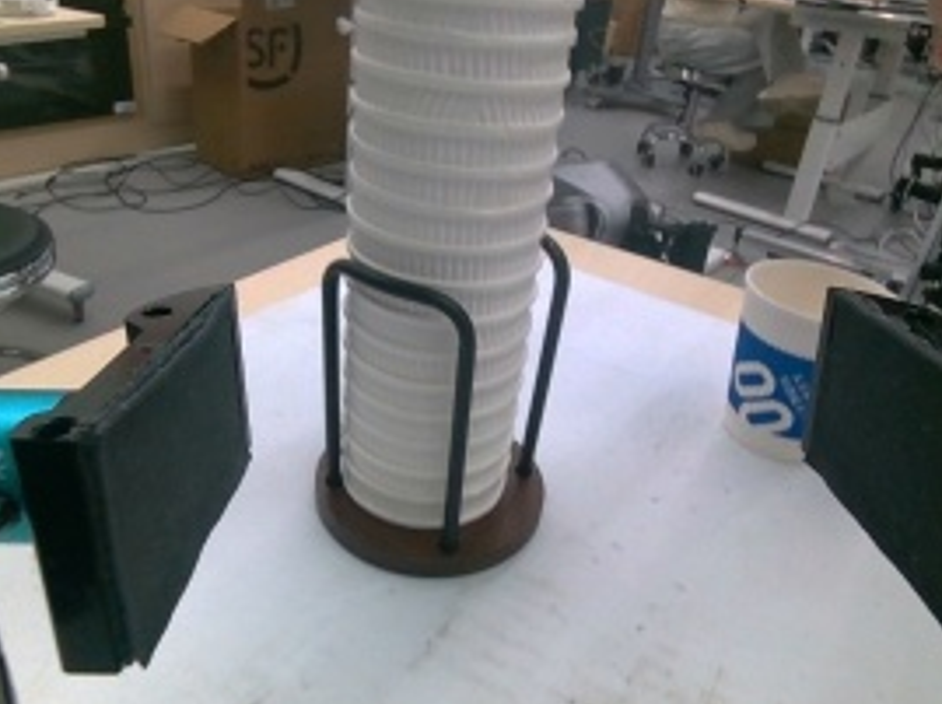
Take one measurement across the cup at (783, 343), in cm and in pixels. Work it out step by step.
Actual size ≈ 10.7 cm
Opposite edges: (734, 437), (825, 267)
Size in the image = sqrt((825 - 734)^2 + (437 - 267)^2) = 193 px
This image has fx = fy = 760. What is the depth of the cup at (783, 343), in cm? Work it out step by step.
Depth = focal length * actual size / size in the image = 760 * 10.7 / 193 = 42.1 cm
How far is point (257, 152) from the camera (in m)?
2.567
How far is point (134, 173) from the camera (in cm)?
256.2
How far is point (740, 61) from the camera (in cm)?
288.8
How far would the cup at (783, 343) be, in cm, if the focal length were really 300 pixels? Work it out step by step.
Depth = focal length * actual size / size in the image = 300 * 10.7 / 193 = 16.6 cm
